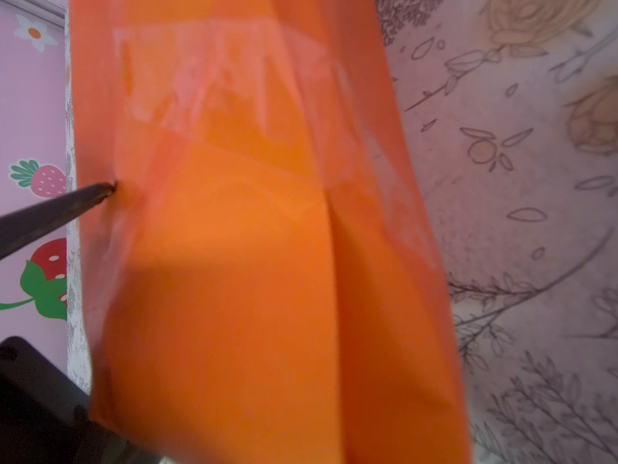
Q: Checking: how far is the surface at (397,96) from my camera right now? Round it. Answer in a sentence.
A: That's 4 inches.
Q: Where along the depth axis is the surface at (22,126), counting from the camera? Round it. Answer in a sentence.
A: The surface at (22,126) sits about 19 inches away.
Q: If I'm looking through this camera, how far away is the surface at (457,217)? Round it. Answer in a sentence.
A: It's about 4 inches away.
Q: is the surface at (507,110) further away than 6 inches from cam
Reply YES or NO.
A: NO
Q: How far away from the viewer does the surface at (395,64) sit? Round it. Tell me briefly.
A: Roughly 4 inches from the viewpoint.
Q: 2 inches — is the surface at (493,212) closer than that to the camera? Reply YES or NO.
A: NO
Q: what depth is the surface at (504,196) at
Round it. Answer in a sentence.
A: I'd say 3 inches.
